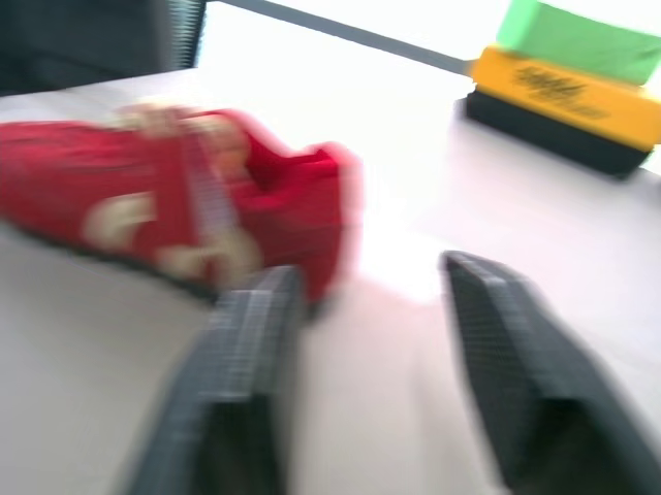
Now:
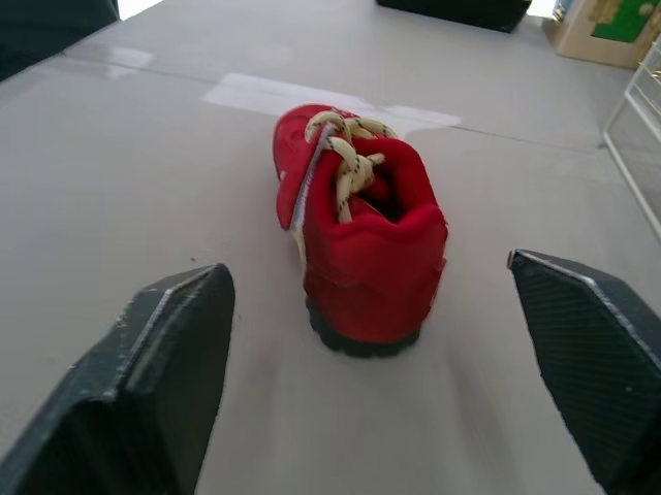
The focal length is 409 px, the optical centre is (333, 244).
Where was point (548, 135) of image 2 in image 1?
out of view
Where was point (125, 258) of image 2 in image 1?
out of view
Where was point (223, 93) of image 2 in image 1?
hidden
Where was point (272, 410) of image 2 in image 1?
out of view
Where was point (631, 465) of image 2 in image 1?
on the gripper
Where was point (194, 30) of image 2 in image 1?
hidden
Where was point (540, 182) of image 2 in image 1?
out of view
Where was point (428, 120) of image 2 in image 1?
hidden
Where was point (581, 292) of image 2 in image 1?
on the gripper
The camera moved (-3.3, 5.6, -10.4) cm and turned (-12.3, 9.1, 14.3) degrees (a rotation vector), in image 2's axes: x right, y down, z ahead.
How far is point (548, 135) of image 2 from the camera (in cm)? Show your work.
Match in image 1: out of view, so can't triangulate
Depth ≈ 31.6 cm
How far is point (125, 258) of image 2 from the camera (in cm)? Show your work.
Match in image 1: out of view, so can't triangulate
Depth ≈ 17.9 cm
